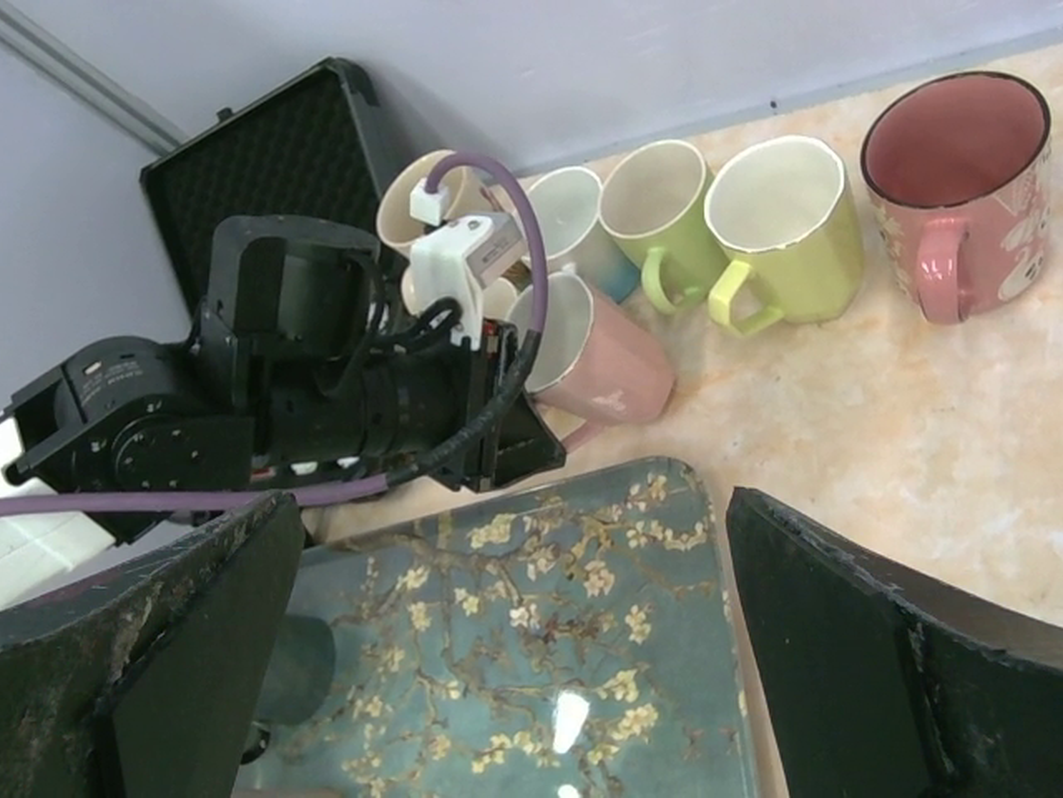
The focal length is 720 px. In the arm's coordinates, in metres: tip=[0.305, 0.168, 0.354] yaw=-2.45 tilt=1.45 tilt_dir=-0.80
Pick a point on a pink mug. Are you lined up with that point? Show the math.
Pink mug: pixel (954, 158)
Going straight down, the gripper lands at: (846, 718)
Offset right in the image ≈ 0.139 m
Offset up in the image ≈ 0.273 m
Image right, in the arm's axes = (cos(yaw), sin(yaw)) = (cos(-2.45), sin(-2.45)) = (-0.770, -0.638)
Image up, in the arm's axes = (-sin(yaw), cos(yaw)) = (0.638, -0.770)
Move = offset right · image right + offset up · image up = 0.139 · (-0.770, -0.638) + 0.273 · (0.638, -0.770) = (0.067, -0.299) m
Goal = tip + move = (0.305, 0.168) + (0.067, -0.299) = (0.372, -0.131) m
Distance to move = √(0.067² + (-0.299)²) = 0.306 m
Lined up (within 0.02 m)? 0.306 ≥ 0.02, so no
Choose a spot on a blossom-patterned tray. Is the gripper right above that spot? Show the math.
Blossom-patterned tray: pixel (538, 680)
Going straight down, the gripper lands at: (846, 718)
Offset right in the image ≈ -0.195 m
Offset up in the image ≈ 0.041 m
Image right, in the arm's axes = (cos(yaw), sin(yaw)) = (cos(-2.45), sin(-2.45)) = (-0.770, -0.638)
Image up, in the arm's axes = (-sin(yaw), cos(yaw)) = (0.638, -0.770)
Move = offset right · image right + offset up · image up = -0.195 · (-0.770, -0.638) + 0.041 · (0.638, -0.770) = (0.176, 0.093) m
Goal = tip + move = (0.305, 0.168) + (0.176, 0.093) = (0.481, 0.261) m
Distance to move = √(0.176² + 0.093²) = 0.199 m
Lined up (within 0.02 m)? 0.199 ≥ 0.02, so no
